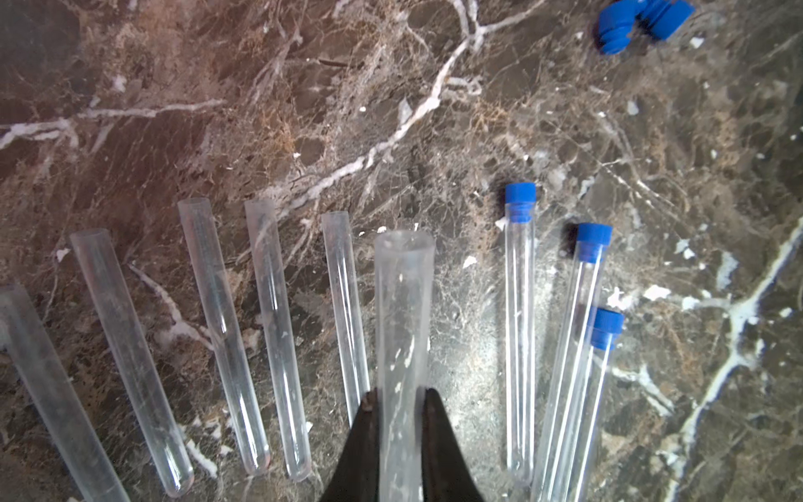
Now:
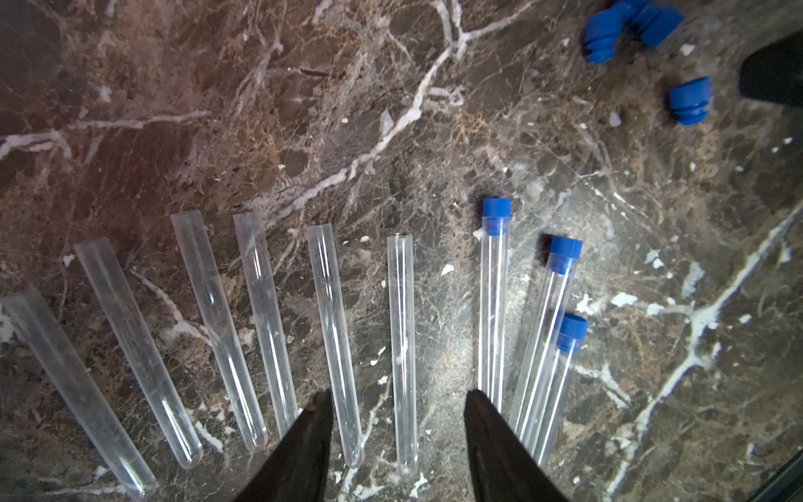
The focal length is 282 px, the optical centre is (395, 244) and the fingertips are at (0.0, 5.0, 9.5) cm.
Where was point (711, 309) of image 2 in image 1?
[749, 303]
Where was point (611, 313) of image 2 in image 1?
[644, 307]
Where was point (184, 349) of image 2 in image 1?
[181, 353]
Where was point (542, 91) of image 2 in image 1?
[559, 81]
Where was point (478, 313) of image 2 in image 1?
[503, 309]
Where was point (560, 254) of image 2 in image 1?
[589, 240]
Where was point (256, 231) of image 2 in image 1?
[267, 222]
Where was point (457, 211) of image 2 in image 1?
[478, 200]
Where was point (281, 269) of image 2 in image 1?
[292, 263]
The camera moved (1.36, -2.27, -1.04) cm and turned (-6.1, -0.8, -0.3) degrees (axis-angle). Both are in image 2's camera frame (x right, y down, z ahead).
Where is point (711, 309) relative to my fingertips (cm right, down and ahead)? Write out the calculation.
In image 1: (749, 303)
Lens distortion: small
With the camera's turn undone = (749, 303) rotated by (6.1, 0.8, 0.3) degrees = (753, 275)
Parallax in x = 753 - 711 = 42 px
Pixels from centre = 753 - 395 = 358 px
Depth = (focal length * move right - pixels from centre * move ahead) / parallax = (282 * 1.36 - 358 * (-1.04)) / 42 = (383.52 - (-372.32)) / 42 = 755.84 / 42 = 18.0 cm
Right of the camera: about 20.3 cm
Down from the camera: about 3.9 cm
From the fingertips = (right, down, depth) - fingertips = (20.3, 3.9, 18.0) - (0.0, 5.0, 9.5) = (20.3, -1.1, 8.5) cm
Between the fingers? no
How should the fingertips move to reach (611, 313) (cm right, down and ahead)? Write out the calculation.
In image 1: (644, 307)
Lens distortion: small
With the camera's turn undone = (644, 307) rotated by (6.1, 0.8, 0.3) degrees = (646, 278)
Parallax in x = 646 - 611 = 35 px
Pixels from centre = 646 - 395 = 251 px
Depth = (focal length * move right - pixels from centre * move ahead) / parallax = (282 * 1.36 - 251 * (-1.04)) / 35 = (383.52 - (-261.04)) / 35 = 644.56 / 35 = 18.4 cm
Right of the camera: about 14.2 cm
Down from the camera: about 4.2 cm
From the fingertips = (right, down, depth) - fingertips = (14.2, 4.2, 18.4) - (0.0, 5.0, 9.5) = (14.2, -0.8, 8.9) cm
Between the fingers? no
